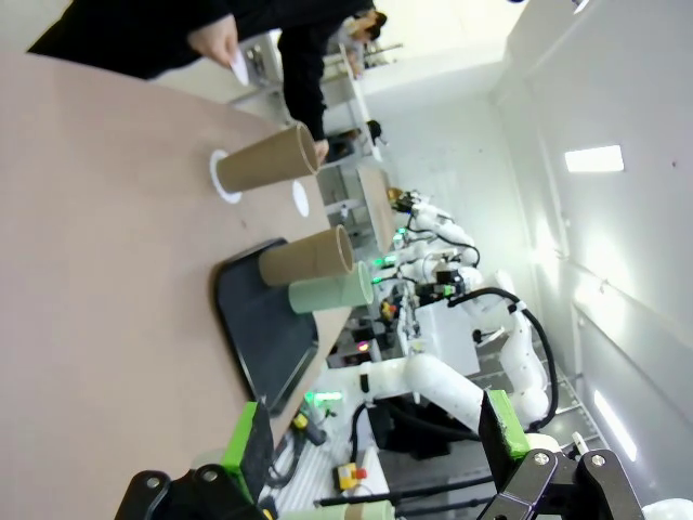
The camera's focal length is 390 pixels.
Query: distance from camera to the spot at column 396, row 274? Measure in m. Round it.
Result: 2.66
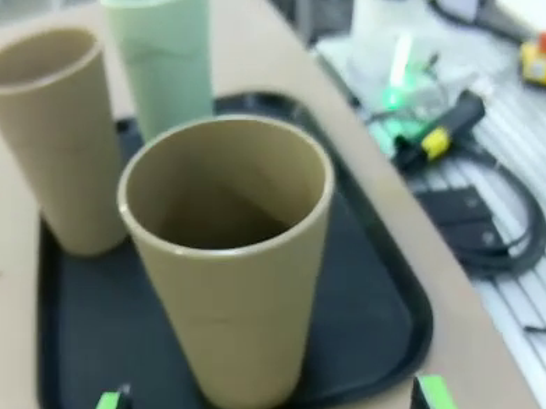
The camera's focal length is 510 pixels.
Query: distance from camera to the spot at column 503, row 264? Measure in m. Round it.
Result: 0.53
